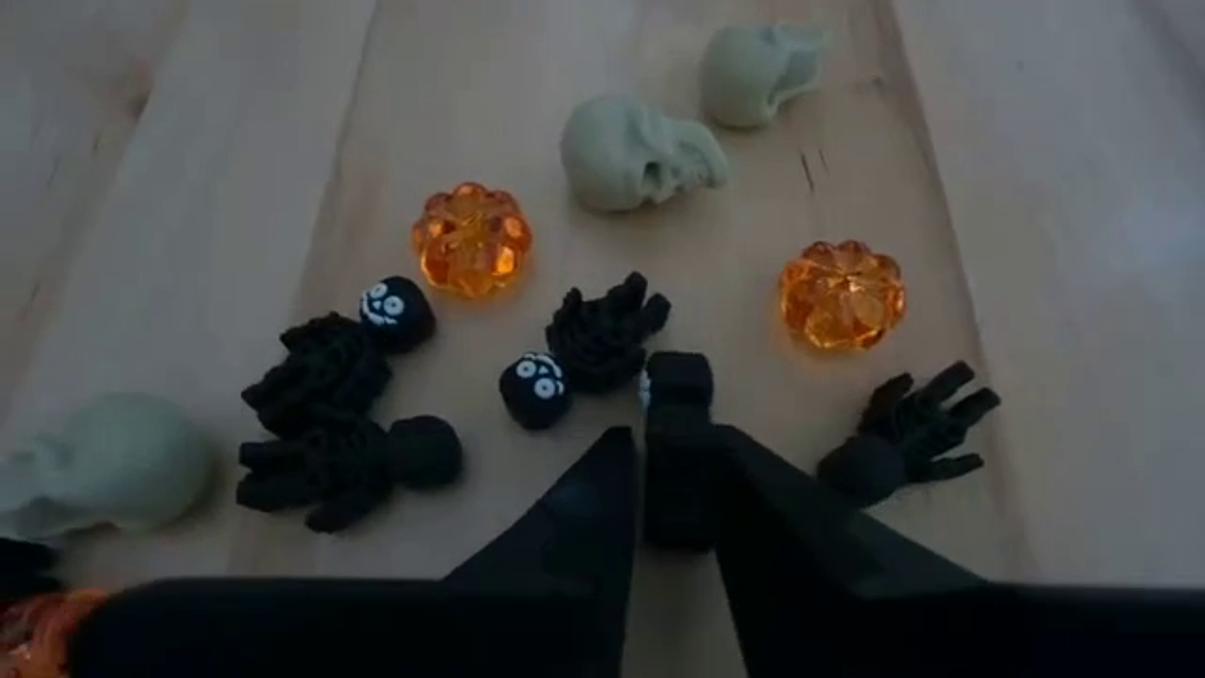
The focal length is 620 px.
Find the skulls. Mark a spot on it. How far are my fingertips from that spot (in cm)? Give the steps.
Where the fingertips would meet: at (662, 447), depth ≈ 10.9 cm
Skulls: at (637, 153), depth ≈ 12.1 cm
Ahead = object depth - fingertip depth = 12.1 - 10.9 = 1.2 cm
Right of the fingertips ≈ -0.4 cm
Down from the fingertips ≈ -5.5 cm
Straight-line distance = sqrt(ahead^2 + right^2 + down^2) = sqrt(1.2^2 + (-0.4)^2 + (-5.5)^2) = 5.6 cm
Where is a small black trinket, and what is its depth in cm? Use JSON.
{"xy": [680, 443], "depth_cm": 9.9}
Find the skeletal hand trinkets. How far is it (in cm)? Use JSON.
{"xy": [912, 434], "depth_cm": 10.7}
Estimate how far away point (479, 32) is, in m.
0.150
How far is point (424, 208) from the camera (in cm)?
12.9
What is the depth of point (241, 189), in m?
0.129
